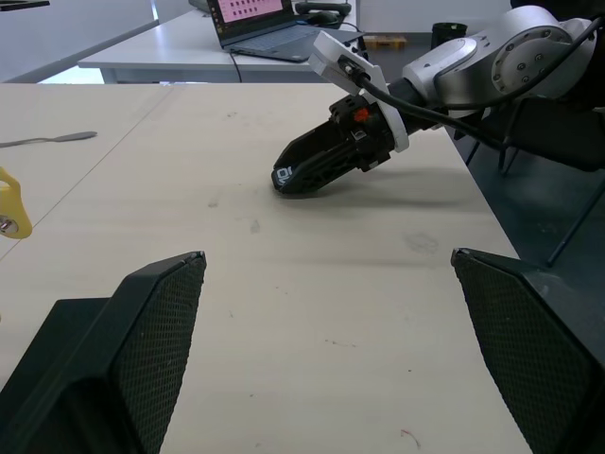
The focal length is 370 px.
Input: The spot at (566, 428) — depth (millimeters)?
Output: around 62 millimeters
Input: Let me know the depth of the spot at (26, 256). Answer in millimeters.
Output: around 285 millimeters
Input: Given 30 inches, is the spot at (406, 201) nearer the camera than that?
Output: yes
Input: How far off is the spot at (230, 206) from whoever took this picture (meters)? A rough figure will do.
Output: around 0.33 meters
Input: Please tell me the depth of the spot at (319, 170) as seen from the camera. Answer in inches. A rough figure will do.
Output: around 13 inches
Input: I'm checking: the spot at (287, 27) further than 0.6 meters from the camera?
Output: yes
